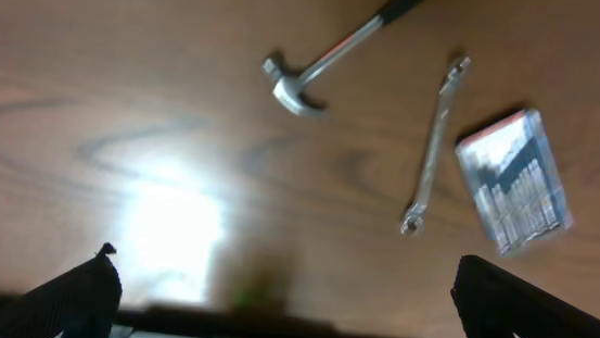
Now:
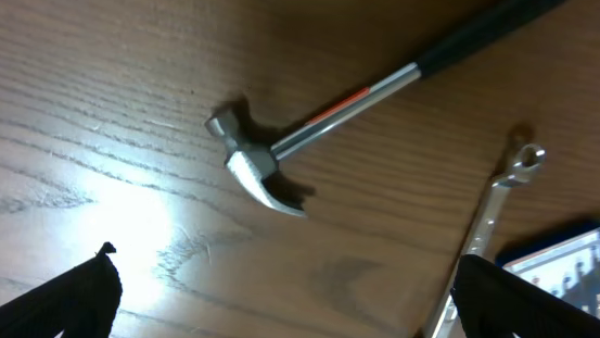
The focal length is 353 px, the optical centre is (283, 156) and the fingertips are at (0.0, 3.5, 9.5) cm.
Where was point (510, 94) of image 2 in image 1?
[443, 31]
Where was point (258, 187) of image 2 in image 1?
[293, 101]
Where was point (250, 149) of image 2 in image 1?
[285, 79]
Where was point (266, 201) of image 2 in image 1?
[299, 111]
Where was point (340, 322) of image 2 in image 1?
[355, 195]
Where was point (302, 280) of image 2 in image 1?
[327, 166]
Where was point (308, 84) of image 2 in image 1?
[317, 37]
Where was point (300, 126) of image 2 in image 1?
[315, 62]
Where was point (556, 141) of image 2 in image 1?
[481, 59]
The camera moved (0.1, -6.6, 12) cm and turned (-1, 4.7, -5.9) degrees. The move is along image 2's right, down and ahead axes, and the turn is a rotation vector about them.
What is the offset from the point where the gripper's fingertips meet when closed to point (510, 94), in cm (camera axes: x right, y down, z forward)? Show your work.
Same point in image 1: (443, 31)
Lens distortion: small
Corrected for the turn = (443, 31) rotated by (1, -4.7, 5.9) degrees = (422, 44)
Parallax in x = 422 - 510 = -88 px
Pixels from centre = 422 - 283 = 139 px
Depth = (focal length * move right - pixels from centre * move ahead) / parallax = (353 * 0.1 - 139 * 12) / (-88) = (35.3 - 1668) / (-88) = -1632.7 / (-88) = 18.6 cm
Right of the camera = (x - centre x) * depth / focal length = (510 - 283) * 18.6 / 353 = 12.0 cm
Down from the camera = (y - centre y) * depth / focal length = (94 - 156) * 18.6 / 353 = -3.3 cm
Offset = (right, down, depth) - fingertips = (12.0, -3.3, 18.6) - (0.0, 3.5, 9.5) = (12.0, -6.8, 9.1) cm
Would the fingertips close on that exact spot? no
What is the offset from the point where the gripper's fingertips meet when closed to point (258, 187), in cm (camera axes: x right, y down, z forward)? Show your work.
Same point in image 1: (293, 101)
Lens distortion: small
Corrected for the turn = (293, 101) rotated by (1, -4.7, 5.9) degrees = (270, 94)
Parallax in y = 94 - 187 = -93 px
Pixels from centre = 94 - 156 = -62 px
Depth = (focal length * move down - pixels from centre * move ahead) / parallax = (353 * (-6.6) - (-62) * 12) / (-93) = (-2329.8 - (-744)) / (-93) = -1585.8 / (-93) = 17.1 cm
Right of the camera = (x - centre x) * depth / focal length = (258 - 283) * 17.1 / 353 = -1.2 cm
Down from the camera = (y - centre y) * depth / focal length = (187 - 156) * 17.1 / 353 = 1.5 cm
Offset = (right, down, depth) - fingertips = (-1.2, 1.5, 17.1) - (0.0, 3.5, 9.5) = (-1.2, -2.0, 7.6) cm
Would the fingertips close on that exact spot? no
